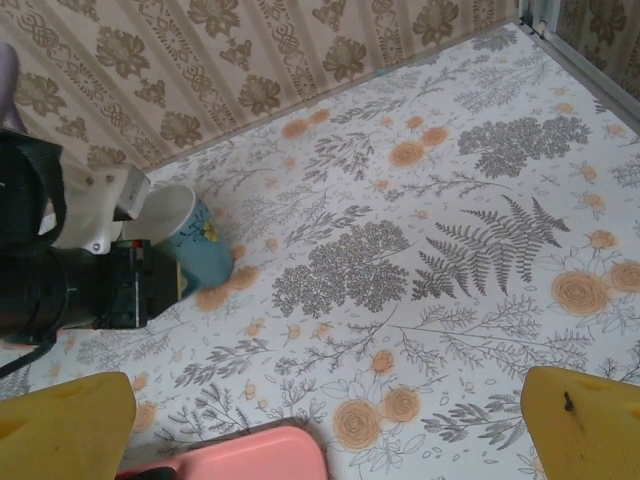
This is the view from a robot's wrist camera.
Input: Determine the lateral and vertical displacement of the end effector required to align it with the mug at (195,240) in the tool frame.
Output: To center the mug at (195,240) on the tool axis, the gripper moves 12 cm to the left and 9 cm down.
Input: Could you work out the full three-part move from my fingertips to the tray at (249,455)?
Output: Head 6 cm to the left, 24 cm down and 15 cm forward.
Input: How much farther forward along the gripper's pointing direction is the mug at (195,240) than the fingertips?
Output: 27 cm along the approach axis.
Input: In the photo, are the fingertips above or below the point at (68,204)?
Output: In the photo, the fingertips are below the point at (68,204).
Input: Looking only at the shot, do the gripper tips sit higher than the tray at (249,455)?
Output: Yes.
